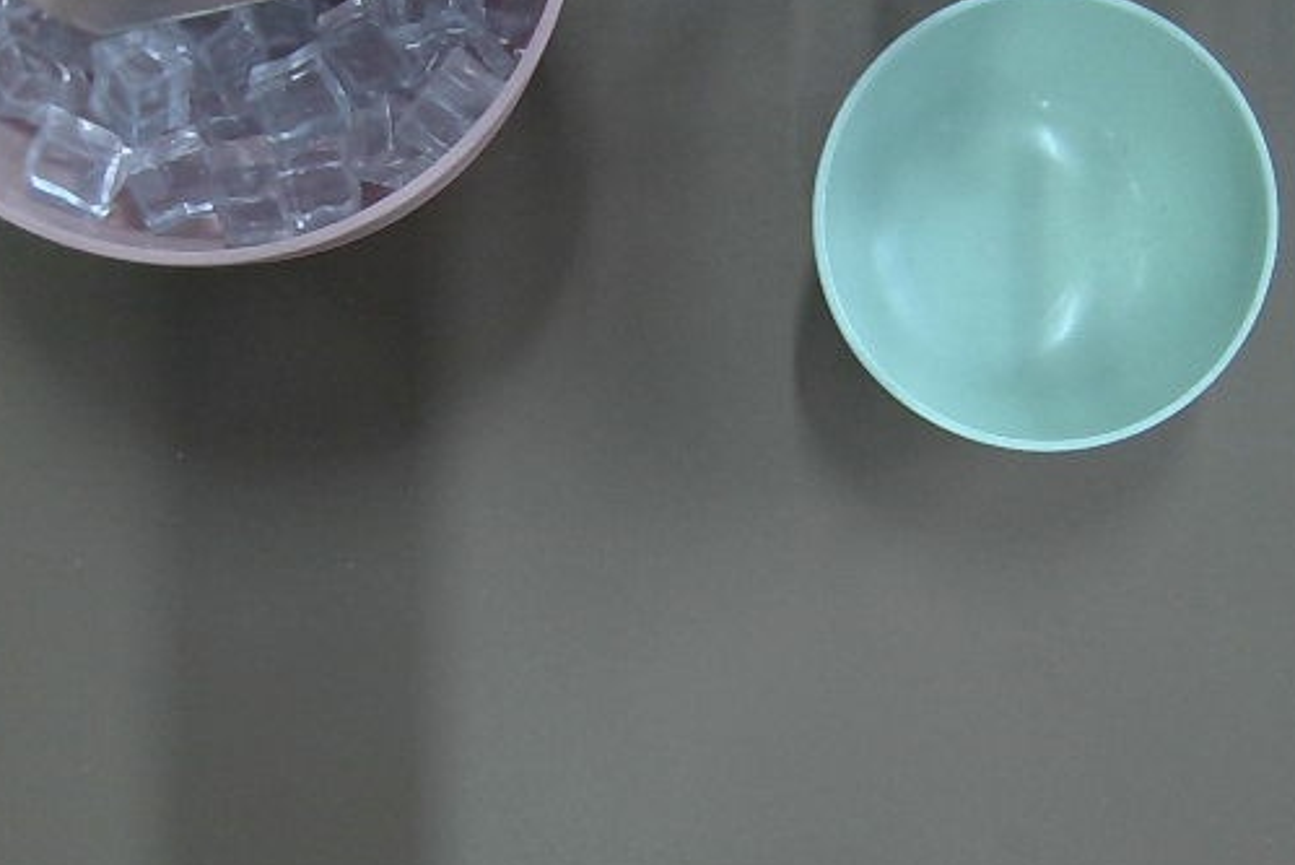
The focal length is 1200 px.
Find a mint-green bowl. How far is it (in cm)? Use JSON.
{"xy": [1047, 201], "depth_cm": 40.0}
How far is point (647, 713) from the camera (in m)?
0.402
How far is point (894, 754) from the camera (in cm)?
40.4
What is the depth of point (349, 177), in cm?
35.1
